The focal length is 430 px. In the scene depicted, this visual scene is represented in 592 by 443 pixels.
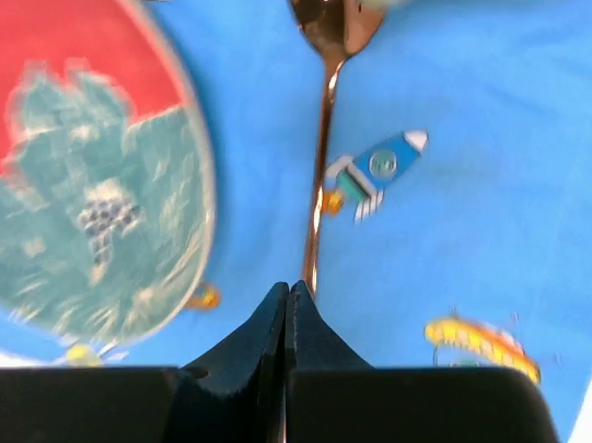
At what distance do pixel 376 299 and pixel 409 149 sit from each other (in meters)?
0.075

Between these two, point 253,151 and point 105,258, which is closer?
point 253,151

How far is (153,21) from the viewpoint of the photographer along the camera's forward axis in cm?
19.7

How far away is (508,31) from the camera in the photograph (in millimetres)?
157

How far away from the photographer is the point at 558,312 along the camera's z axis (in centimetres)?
18.6

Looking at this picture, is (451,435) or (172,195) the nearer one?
(451,435)

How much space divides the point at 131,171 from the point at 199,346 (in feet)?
0.366

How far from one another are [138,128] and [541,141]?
0.175 m

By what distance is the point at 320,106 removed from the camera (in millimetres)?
188

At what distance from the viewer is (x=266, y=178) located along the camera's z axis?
0.680 ft

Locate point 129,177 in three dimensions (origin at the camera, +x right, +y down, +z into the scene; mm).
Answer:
(-84, -22, 221)

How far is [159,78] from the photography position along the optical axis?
0.190 meters

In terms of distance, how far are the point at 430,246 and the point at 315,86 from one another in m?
0.087

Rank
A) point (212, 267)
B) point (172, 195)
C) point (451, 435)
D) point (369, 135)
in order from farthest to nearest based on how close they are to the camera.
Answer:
1. point (212, 267)
2. point (172, 195)
3. point (369, 135)
4. point (451, 435)

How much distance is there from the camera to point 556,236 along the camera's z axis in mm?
175

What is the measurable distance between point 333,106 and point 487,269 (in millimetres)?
99

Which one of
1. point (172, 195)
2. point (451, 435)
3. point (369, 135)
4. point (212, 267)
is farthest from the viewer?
point (212, 267)

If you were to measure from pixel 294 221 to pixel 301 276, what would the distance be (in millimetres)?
30

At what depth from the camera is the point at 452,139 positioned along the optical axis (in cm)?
17.5

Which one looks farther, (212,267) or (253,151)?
(212,267)

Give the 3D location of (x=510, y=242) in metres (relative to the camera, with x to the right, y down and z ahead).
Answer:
(0.092, 0.009, 0.182)

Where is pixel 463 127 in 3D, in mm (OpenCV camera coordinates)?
(67, -38, 173)

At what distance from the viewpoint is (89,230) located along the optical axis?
0.243 metres
